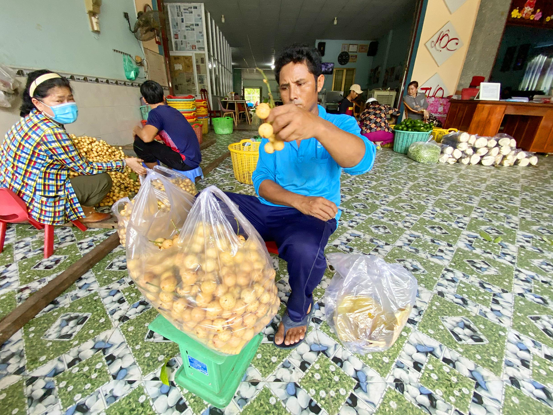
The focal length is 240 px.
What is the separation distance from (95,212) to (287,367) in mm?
2005

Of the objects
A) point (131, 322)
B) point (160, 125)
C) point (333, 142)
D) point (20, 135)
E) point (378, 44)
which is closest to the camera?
point (333, 142)

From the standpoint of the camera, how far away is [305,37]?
32.6ft

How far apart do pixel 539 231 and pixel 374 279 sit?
1.97m

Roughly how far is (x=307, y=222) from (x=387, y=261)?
0.92m

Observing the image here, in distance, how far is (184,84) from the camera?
701 cm

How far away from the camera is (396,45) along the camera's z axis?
8170mm

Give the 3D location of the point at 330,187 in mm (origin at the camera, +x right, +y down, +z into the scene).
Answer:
(276, -104, 1217)

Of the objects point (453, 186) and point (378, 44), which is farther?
point (378, 44)

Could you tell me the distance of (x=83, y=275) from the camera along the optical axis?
1.46 metres

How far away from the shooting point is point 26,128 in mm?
1515

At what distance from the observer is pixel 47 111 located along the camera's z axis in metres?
1.60

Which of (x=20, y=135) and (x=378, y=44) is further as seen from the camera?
(x=378, y=44)

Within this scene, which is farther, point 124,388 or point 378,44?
point 378,44

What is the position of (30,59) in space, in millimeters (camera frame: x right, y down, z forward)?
(-2461, -1487, 2417)

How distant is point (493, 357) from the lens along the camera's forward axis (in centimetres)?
105

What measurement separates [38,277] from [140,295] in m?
0.67

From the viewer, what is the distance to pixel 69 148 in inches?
63.9

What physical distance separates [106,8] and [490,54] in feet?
24.8

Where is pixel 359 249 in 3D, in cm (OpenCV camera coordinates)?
(62, 31, 180)

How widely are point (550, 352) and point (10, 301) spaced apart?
2645 mm

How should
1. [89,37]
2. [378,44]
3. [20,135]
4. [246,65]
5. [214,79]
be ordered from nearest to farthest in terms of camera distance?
[20,135]
[89,37]
[214,79]
[378,44]
[246,65]

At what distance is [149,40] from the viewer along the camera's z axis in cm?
428
